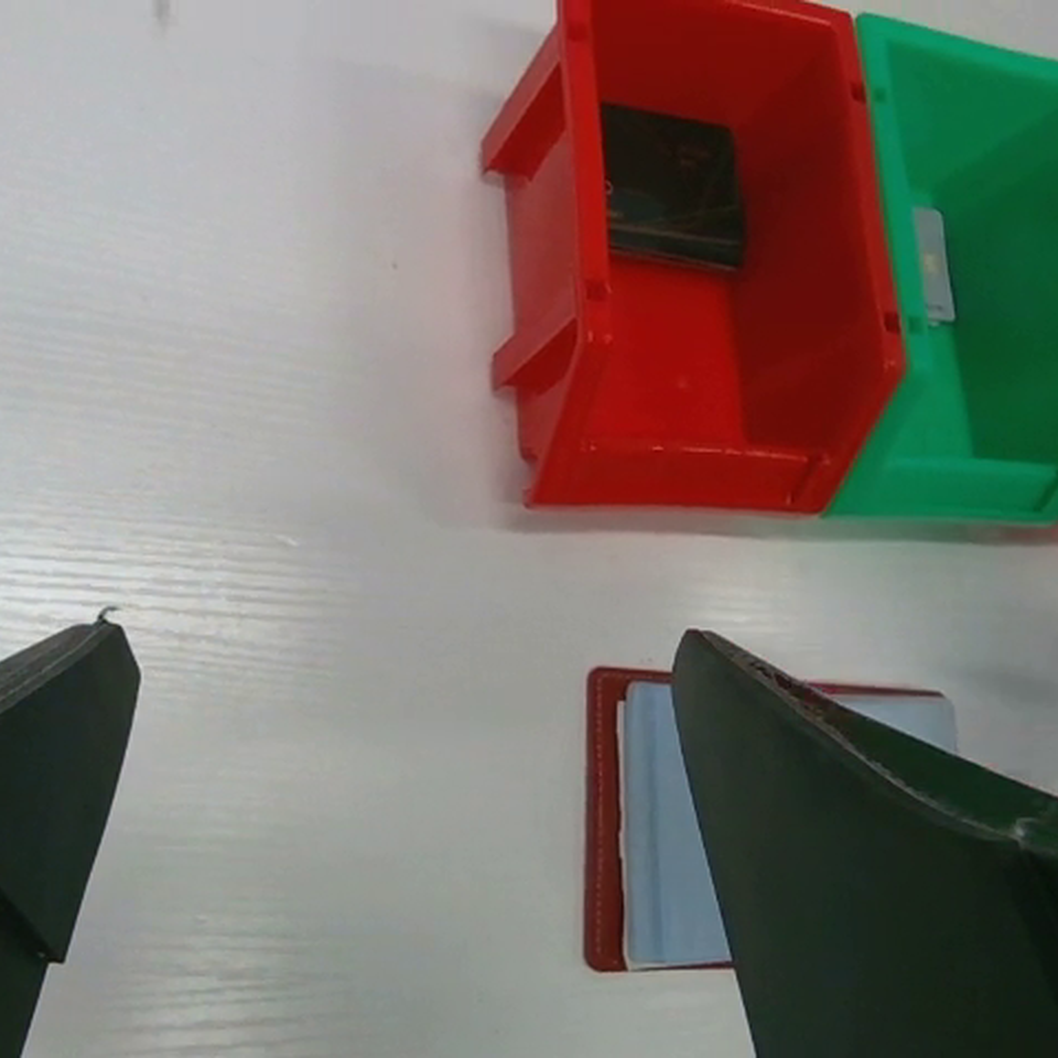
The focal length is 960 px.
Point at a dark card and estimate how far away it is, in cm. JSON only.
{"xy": [673, 192], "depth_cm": 37.9}
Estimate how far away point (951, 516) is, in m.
0.38
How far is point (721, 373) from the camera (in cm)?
38.9
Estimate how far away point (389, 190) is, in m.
0.36
